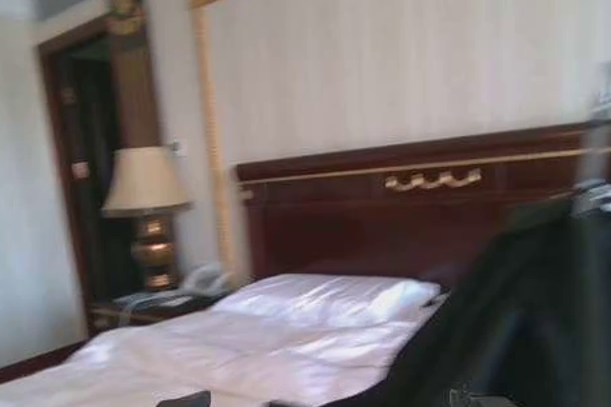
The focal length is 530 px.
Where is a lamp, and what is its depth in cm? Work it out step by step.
Pixel: (146, 190)
Edges: (137, 261), (154, 148)
Apparent span = sqrt((154 - 137)^2 + (261 - 148)^2) = 114 px
True span ≈ 58.6 cm
Distance = focal length * true span / apparent span = 530 * 58.6 / 114 = 272.4 cm
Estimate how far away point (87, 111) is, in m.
3.678
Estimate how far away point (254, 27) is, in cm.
237.2
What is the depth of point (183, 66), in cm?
268.6
